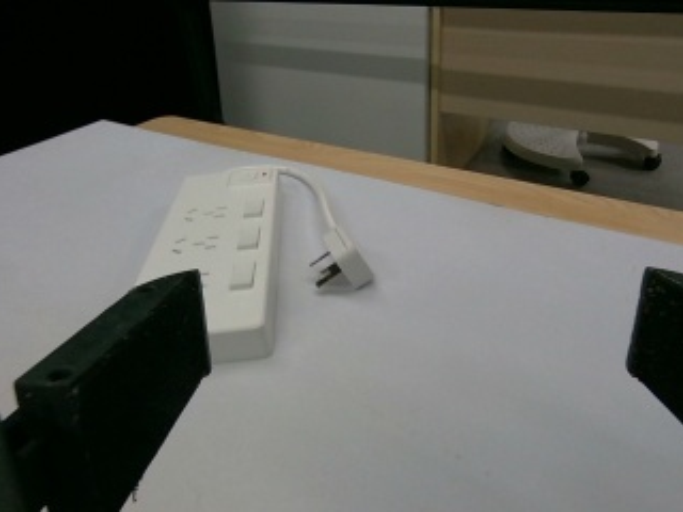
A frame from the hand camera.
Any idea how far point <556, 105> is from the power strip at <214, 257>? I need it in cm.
130.9
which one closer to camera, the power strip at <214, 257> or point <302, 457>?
point <302, 457>
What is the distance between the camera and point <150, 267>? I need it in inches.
12.6
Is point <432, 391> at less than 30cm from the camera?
yes
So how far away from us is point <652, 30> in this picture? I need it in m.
1.100
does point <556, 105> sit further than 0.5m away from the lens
yes
